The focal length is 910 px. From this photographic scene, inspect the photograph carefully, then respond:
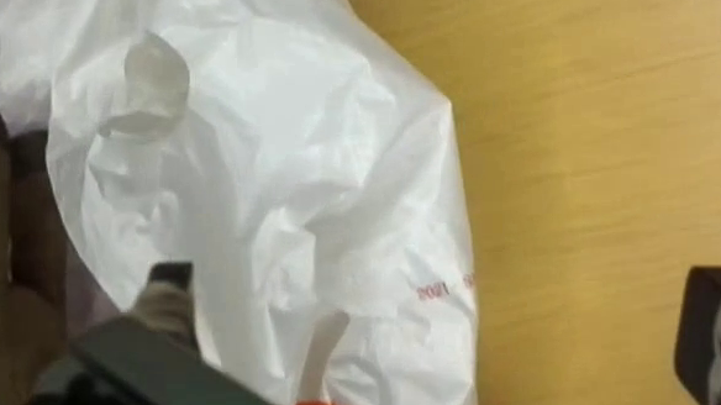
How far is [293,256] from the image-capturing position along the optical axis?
0.313 metres

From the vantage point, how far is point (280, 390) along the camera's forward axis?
0.311 m

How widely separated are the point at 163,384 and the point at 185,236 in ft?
0.681

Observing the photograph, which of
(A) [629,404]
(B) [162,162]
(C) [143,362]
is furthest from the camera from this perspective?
(A) [629,404]

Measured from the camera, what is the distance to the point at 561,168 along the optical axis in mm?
381

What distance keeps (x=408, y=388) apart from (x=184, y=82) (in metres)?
0.136

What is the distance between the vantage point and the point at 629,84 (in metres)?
0.373

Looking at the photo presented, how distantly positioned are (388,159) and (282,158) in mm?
38

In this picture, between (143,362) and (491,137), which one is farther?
(491,137)

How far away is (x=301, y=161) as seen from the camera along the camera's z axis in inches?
12.60

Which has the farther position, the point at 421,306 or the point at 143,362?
the point at 421,306

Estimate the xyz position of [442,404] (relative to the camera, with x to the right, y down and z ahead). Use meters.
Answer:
(0.028, 0.072, 0.330)

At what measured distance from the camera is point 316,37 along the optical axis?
0.314 metres

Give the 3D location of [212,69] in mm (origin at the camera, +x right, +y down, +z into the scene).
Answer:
(-53, -47, 318)

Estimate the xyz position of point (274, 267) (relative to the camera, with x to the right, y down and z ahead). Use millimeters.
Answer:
(-30, 23, 315)

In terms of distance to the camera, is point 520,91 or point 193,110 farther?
point 520,91

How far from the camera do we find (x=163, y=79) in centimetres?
32.0

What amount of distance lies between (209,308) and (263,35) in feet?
0.319

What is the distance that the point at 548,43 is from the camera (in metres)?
0.373

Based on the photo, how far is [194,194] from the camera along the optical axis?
31.0cm

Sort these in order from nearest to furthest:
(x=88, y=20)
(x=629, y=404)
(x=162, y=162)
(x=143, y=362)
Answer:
(x=143, y=362)
(x=162, y=162)
(x=88, y=20)
(x=629, y=404)

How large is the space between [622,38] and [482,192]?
0.082 metres

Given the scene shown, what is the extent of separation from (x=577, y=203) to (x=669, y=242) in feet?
0.129
